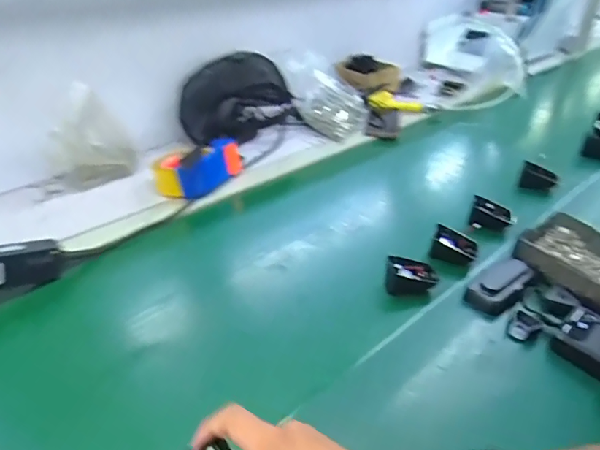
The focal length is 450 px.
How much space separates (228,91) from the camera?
104.6cm

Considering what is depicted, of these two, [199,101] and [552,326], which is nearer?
[552,326]

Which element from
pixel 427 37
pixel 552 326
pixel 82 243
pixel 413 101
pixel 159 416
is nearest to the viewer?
pixel 552 326

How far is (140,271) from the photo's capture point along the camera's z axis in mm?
873

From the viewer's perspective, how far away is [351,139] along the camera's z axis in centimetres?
97.8

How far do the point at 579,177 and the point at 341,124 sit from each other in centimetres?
48.8

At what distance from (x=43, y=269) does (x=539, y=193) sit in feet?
2.695

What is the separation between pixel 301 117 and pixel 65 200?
1.826ft

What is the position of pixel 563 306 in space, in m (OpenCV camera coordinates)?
(0.322, 0.100, 0.556)

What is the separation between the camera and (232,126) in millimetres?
1096

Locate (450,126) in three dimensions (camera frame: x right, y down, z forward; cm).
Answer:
(37.6, -24.6, 113.8)

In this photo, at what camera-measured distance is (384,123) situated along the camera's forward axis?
1.250m

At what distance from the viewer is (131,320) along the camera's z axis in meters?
0.917

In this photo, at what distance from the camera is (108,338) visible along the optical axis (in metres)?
0.913

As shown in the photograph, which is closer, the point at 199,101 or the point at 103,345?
the point at 103,345

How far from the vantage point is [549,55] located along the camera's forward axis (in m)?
1.636

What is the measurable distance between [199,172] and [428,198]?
1.997 ft

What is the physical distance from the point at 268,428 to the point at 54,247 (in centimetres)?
44.0

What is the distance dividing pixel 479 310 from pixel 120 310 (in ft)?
2.236

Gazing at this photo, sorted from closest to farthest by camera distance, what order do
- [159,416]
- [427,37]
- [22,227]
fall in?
[22,227]
[159,416]
[427,37]

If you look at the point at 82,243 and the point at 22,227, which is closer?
the point at 82,243

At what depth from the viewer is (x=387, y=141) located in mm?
1031

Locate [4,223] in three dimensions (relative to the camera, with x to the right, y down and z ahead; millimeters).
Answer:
(-534, -2, 819)
